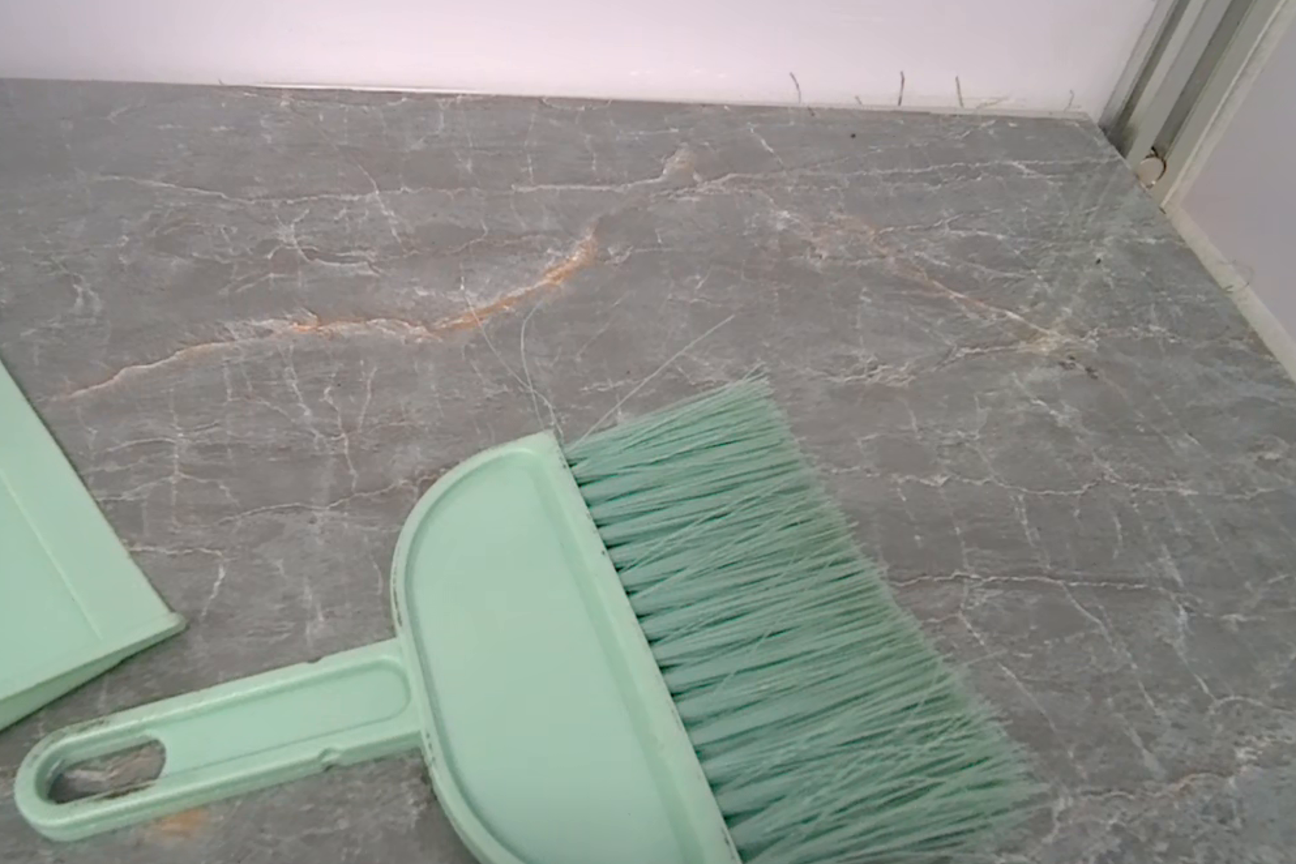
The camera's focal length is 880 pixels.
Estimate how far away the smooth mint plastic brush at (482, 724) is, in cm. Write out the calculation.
Real size ~ 19.6 cm
Opposite edges: (47, 834), (912, 617)
Size in pixels = sqrt((912 - 47)**2 + (834 - 617)**2) = 892 px
Distance = focal length * real size / size in pixels = 880 * 19.6 / 892 = 19.3 cm
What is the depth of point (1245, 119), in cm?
36.3
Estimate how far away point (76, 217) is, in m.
0.314
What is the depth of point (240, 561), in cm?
22.1
